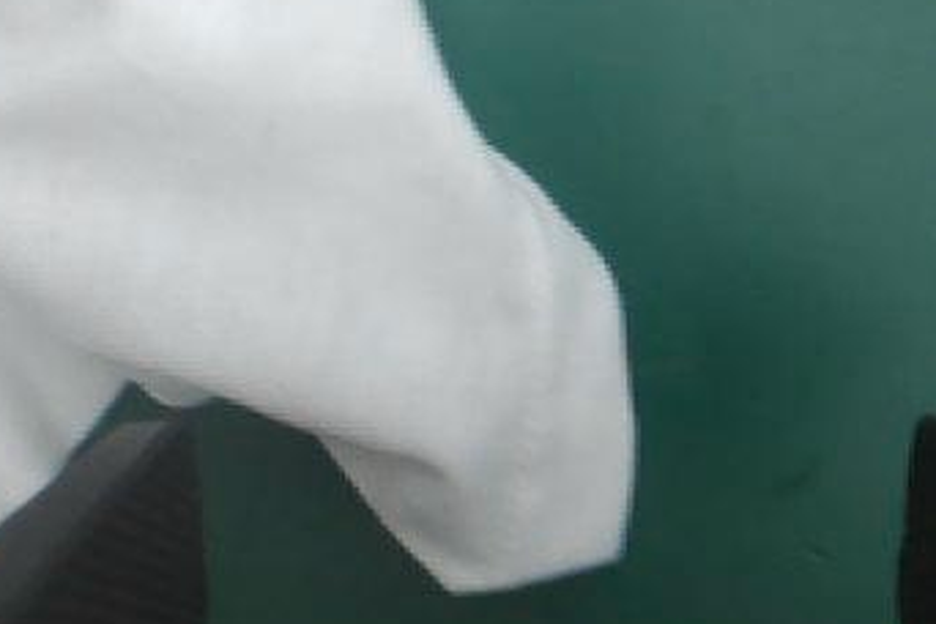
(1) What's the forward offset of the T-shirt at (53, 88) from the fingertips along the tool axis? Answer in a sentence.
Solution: The remaining forward travel before the fingers are even with the T-shirt at (53, 88) is 6.1cm.
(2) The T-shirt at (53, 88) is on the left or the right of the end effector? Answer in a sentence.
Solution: In the photo, the T-shirt at (53, 88) is found to the left of the gripper.
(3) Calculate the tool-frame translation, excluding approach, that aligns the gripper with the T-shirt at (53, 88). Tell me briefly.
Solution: Move the gripper 6.2cm left and 2.1cm up.
